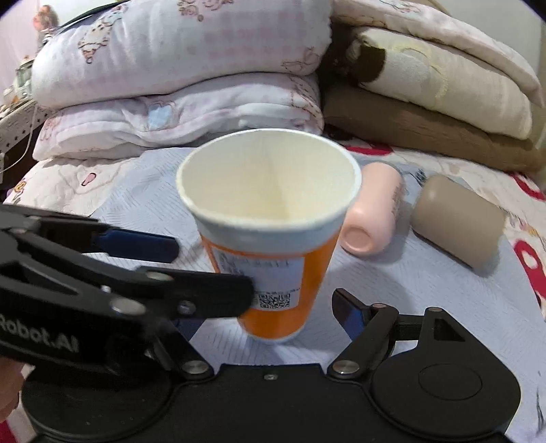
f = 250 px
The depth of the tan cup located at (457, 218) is 20.9 cm.
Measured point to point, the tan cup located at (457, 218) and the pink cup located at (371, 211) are 10.1 cm apart.
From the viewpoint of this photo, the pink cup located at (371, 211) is 21.9 cm away.
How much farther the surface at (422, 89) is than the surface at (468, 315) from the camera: 17.6 cm.
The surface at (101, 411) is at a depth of 3.5 cm.
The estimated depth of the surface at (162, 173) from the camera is 36.1 cm.
